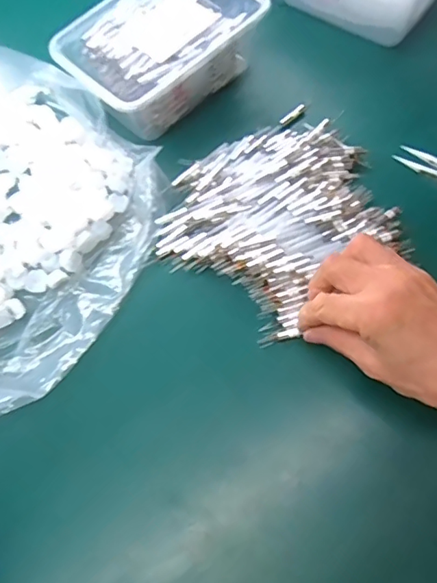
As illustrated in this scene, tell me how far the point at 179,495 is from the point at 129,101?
0.305 metres

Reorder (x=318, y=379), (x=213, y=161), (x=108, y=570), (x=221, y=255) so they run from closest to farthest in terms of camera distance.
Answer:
(x=108, y=570) → (x=318, y=379) → (x=221, y=255) → (x=213, y=161)

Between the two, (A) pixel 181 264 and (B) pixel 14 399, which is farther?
(A) pixel 181 264

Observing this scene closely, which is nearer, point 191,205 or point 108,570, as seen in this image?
point 108,570

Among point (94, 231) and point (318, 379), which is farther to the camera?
point (94, 231)

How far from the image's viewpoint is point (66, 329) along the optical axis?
0.413 m

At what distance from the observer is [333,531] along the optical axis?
0.334 m

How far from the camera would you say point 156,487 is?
0.350m

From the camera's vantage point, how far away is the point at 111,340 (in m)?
0.400

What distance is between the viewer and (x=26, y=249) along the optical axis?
439 mm

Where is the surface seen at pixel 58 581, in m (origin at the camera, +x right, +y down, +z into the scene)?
(-0.101, 0.183, 0.329)

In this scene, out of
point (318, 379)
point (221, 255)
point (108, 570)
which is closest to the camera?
point (108, 570)

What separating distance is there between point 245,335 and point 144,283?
0.305 feet

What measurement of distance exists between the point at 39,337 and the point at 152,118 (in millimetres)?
216

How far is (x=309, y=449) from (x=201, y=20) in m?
0.372

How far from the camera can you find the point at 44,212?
1.486 ft

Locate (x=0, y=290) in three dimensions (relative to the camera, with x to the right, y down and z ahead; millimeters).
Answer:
(-173, 0, 425)

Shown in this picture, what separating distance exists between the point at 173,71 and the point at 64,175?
0.129 metres

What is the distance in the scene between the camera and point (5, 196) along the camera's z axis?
469 mm

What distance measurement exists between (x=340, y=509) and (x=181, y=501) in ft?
0.347

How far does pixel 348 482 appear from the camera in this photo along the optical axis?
1.130 ft

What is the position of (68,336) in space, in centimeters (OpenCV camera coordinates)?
(-11.5, 3.5, 41.0)

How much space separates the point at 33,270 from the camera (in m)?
0.432
